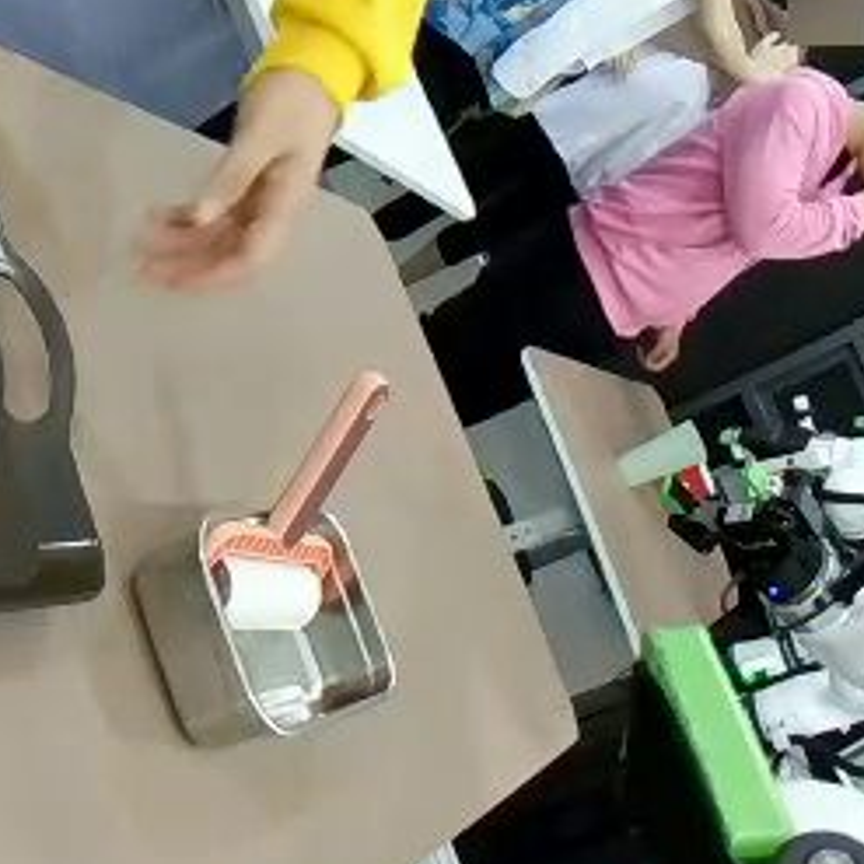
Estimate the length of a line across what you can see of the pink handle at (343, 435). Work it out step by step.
True size ≈ 10.7 cm
Edge pixels: (279, 536), (383, 374)
Size in the image = √((383 − 279)² + (536 − 374)²) = 193 px
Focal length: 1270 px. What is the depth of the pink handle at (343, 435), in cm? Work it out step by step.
Depth = focal length × true size ÷ size in the image = 1270 × 10.7 ÷ 193 = 70.4 cm
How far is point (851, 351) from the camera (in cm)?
451.7
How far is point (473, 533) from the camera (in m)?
1.170
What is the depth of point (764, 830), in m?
0.103
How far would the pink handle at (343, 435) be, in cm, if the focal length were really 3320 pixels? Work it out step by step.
Depth = focal length × true size ÷ size in the image = 3320 × 10.7 ÷ 193 = 184.1 cm
